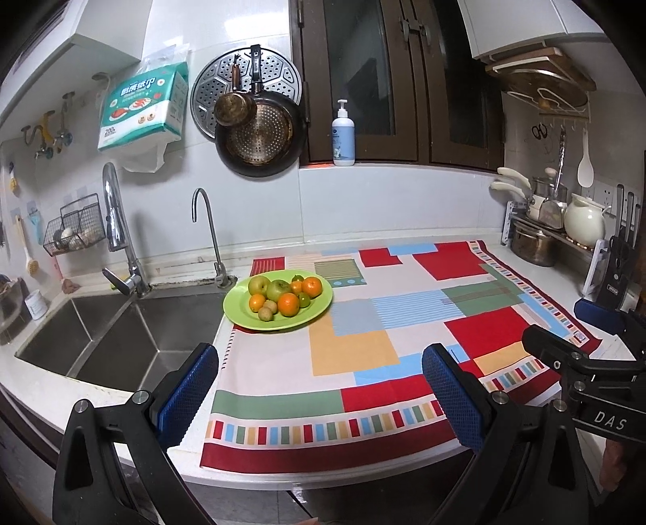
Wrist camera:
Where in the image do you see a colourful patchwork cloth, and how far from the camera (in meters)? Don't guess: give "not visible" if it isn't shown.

column 363, row 347, 0.37 m

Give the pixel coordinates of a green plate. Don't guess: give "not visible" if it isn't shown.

column 242, row 317

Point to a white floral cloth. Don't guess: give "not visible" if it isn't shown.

not visible

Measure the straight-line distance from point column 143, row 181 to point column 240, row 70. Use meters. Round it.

0.41

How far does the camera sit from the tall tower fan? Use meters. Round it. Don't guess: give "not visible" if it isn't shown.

not visible

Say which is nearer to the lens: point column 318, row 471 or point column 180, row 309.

point column 318, row 471

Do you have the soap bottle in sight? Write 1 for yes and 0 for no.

1

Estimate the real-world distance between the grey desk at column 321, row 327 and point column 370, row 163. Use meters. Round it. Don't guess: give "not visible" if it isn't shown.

not visible

